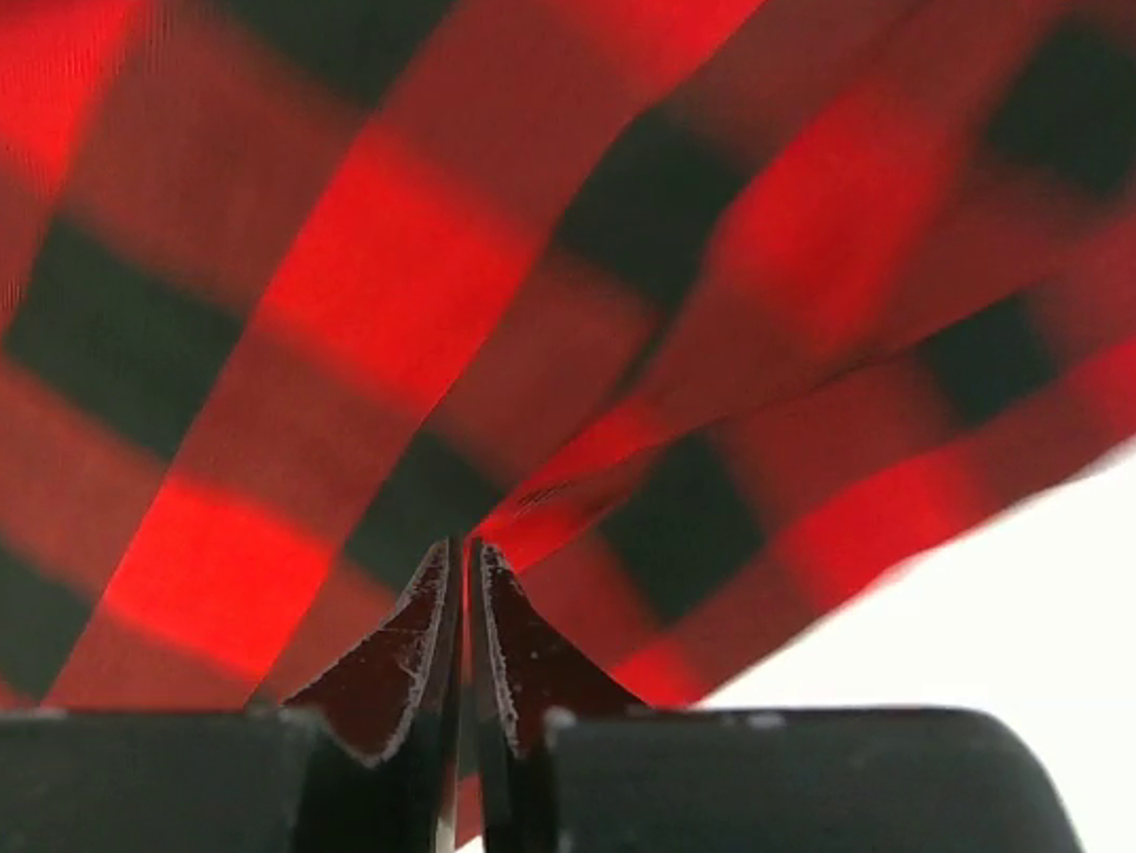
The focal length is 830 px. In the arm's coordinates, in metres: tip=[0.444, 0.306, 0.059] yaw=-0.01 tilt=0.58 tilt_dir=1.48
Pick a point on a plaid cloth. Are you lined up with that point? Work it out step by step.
Plaid cloth: at (707, 271)
Going straight down, the gripper lands at: (462, 535)
Offset right in the picture ≈ 0.041 m
Offset up in the picture ≈ 0.050 m
Picture right, in the arm's axes = (cos(yaw), sin(yaw)) = (cos(-0.01), sin(-0.01)) = (1.000, -0.010)
Picture up, in the arm's axes = (-sin(yaw), cos(yaw)) = (0.010, 1.000)
Move = offset right · picture right + offset up · picture up = 0.041 · (1.000, -0.010) + 0.050 · (0.010, 1.000) = (0.042, 0.050) m
New position = tip + move = (0.444, 0.306) + (0.042, 0.050) = (0.486, 0.356) m
Distance to move = √(0.042² + 0.050²) = 0.065 m
Lined up (within 0.02 m)? 0.065 ≥ 0.02, so no
